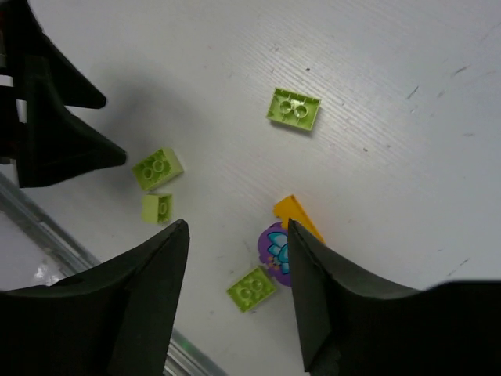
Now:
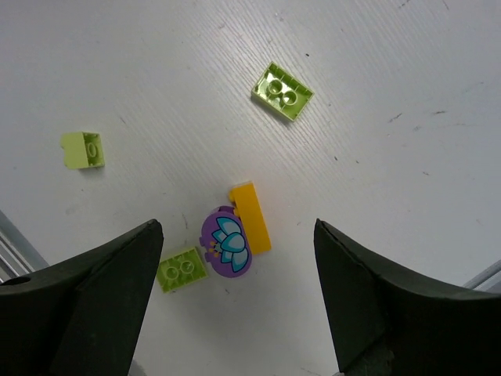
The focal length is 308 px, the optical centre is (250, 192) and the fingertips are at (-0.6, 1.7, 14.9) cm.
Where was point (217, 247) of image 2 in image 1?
[275, 260]
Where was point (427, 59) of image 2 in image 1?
[426, 26]
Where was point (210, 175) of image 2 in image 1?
[255, 200]
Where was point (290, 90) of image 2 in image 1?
[299, 104]
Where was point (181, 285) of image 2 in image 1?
[255, 303]
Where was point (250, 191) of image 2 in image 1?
[289, 203]
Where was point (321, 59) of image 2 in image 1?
[321, 67]
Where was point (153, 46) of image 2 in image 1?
[184, 111]
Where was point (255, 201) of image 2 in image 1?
[300, 211]
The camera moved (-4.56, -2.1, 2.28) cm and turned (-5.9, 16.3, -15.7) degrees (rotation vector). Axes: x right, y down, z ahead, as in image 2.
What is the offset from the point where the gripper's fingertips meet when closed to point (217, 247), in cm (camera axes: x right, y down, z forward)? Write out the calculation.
Same point in image 1: (275, 260)
Lens distortion: small
With the camera's turn undone = (275, 260) rotated by (5.9, -16.3, 15.7) degrees = (172, 221)
Parallax in x = 172 − 217 = -45 px
Pixels from centre = 172 − 250 = -78 px
Depth = (focal length × move right − pixels from centre × move ahead) / parallax = (308 × (-4.56) − (-78) × 2.28) / (-45) = (-1404.48 − (-177.84)) / (-45) = -1226.64 / (-45) = 27.3 cm
Right of the camera = (x − centre x) × depth / focal length = (217 − 250) × 27.3 / 308 = -2.9 cm
Down from the camera = (y − centre y) × depth / focal length = (247 − 192) × 27.3 / 308 = 4.9 cm
From the fingertips = (right, down, depth) − fingertips = (-2.9, 4.9, 27.3) − (-0.6, 1.7, 14.9) = (-2.3, 3.2, 12.4) cm
Between the fingers? no
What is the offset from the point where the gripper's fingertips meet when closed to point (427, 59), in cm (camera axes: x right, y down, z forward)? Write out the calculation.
Same point in image 1: (426, 26)
Lens distortion: small
With the camera's turn undone = (426, 26) rotated by (5.9, -16.3, 15.7) degrees = (368, 47)
Parallax in x = 368 − 427 = -59 px
Pixels from centre = 368 − 250 = 118 px
Depth = (focal length × move right − pixels from centre × move ahead) / parallax = (308 × (-4.56) − 118 × 2.28) / (-59) = (-1404.48 − 269.04) / (-59) = -1673.52 / (-59) = 28.4 cm
Right of the camera ≈ 16.6 cm
Down from the camera ≈ -12.5 cm
From the fingertips = (right, down, depth) − fingertips = (16.6, -12.5, 28.4) − (-0.6, 1.7, 14.9) = (17.2, -14.2, 13.5) cm
Between the fingers? no
